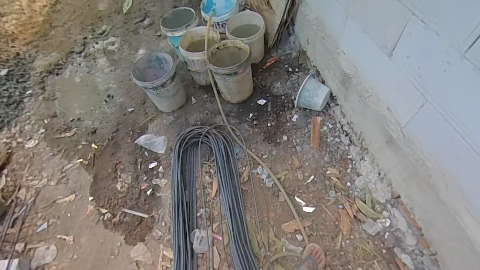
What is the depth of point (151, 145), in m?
1.718
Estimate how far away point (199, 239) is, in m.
1.276
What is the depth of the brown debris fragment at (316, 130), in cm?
152.8
